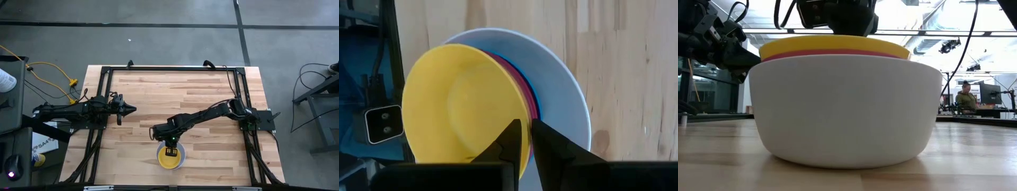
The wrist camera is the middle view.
* **sideways offset of the yellow bowl at (461, 107) from fingertips (metres):** left by 0.056
* **forward distance from the gripper tips along the tool axis to the yellow bowl at (461, 107) (metres):** 0.048
